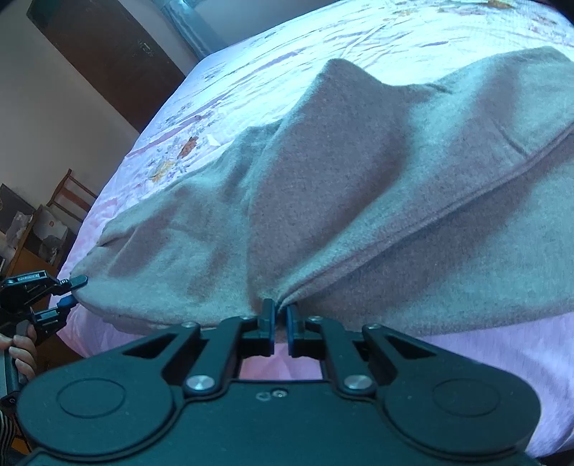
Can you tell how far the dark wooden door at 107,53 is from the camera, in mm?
1409 millimeters
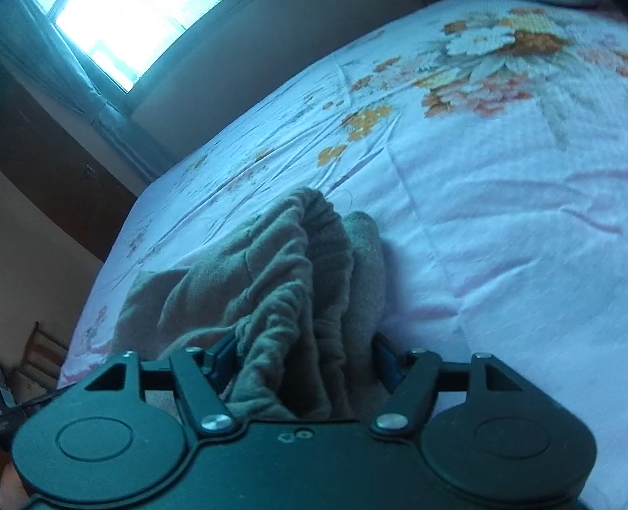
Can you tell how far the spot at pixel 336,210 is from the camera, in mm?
253 millimeters
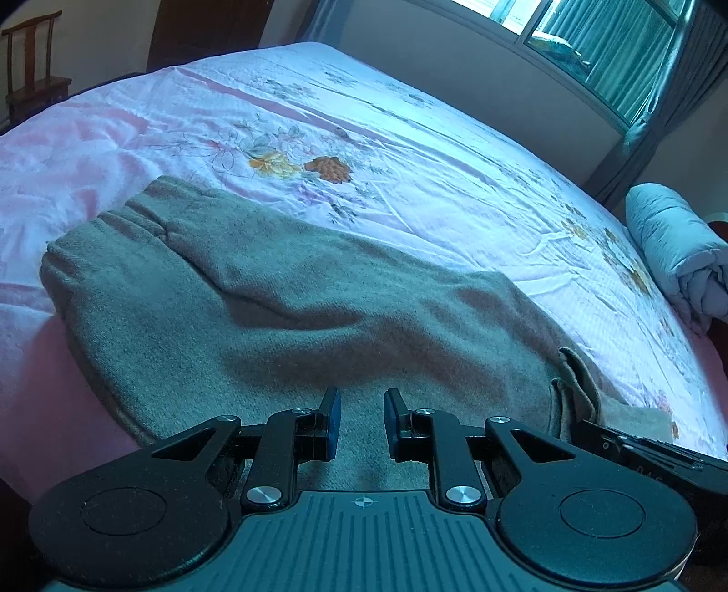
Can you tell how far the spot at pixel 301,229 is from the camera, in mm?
270 millimeters
